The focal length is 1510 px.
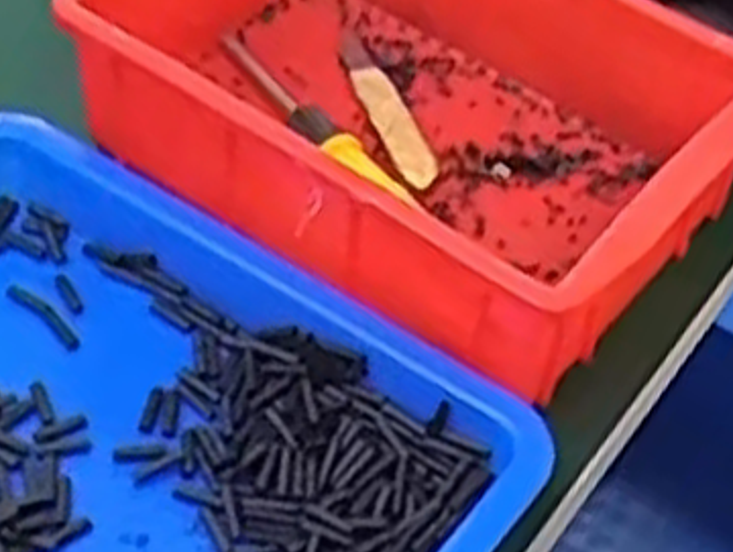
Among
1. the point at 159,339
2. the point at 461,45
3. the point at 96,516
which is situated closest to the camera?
the point at 96,516

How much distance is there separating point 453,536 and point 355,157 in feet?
0.494

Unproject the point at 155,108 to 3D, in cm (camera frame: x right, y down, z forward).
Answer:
(-6.5, -5.1, 46.6)

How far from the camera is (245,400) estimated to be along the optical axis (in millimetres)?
436

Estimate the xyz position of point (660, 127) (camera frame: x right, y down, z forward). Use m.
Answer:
(0.100, -0.051, 0.516)

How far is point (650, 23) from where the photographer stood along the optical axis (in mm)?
492

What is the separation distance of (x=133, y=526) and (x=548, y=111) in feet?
0.714

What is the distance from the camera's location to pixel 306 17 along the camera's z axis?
56.5 centimetres

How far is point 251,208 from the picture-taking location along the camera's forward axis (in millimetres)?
464

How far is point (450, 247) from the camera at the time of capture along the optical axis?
41.5cm

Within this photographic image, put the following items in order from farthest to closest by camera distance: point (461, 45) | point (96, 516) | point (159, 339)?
point (461, 45)
point (159, 339)
point (96, 516)

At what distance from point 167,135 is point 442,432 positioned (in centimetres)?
12.9

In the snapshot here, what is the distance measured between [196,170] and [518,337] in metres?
0.119

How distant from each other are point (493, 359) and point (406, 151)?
0.096m

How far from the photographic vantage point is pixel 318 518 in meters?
0.409

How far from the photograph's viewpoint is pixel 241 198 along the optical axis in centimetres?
46.6

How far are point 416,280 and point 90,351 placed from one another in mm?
100

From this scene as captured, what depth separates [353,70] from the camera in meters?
0.542

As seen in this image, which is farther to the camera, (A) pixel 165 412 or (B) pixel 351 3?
(B) pixel 351 3

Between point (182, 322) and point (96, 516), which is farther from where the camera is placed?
point (182, 322)

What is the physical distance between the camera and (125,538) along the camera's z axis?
40.8 centimetres

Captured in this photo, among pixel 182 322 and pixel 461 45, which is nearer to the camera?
pixel 182 322

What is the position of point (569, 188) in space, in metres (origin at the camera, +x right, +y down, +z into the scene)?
(0.068, -0.029, 0.509)
